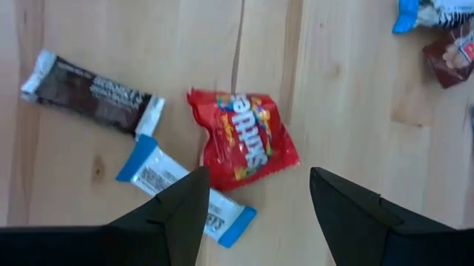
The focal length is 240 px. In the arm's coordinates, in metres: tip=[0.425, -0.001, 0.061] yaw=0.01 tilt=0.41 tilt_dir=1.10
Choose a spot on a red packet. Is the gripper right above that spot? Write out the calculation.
Red packet: at (244, 140)
Spot straight below the gripper: (241, 165)
Error right in the picture ≈ 0.000 m
Error up in the picture ≈ 0.016 m
Picture right, in the arm's axes = (cos(yaw), sin(yaw)) = (cos(0.01), sin(0.01)) = (1.000, 0.010)
Picture up, in the arm's axes = (-sin(yaw), cos(yaw)) = (-0.010, 1.000)
Move = error right * picture right + error up * picture up = 0.000 * (1.000, 0.010) + 0.016 * (-0.010, 1.000) = (0.000, 0.016) m
Goal = tip + move = (0.425, -0.001) + (0.000, 0.016) = (0.425, 0.015) m
Length of the move = sqrt(0.000^2 + 0.016^2) = 0.016 m
Lined up (within 0.02 m)? 0.016 < 0.02, so yes
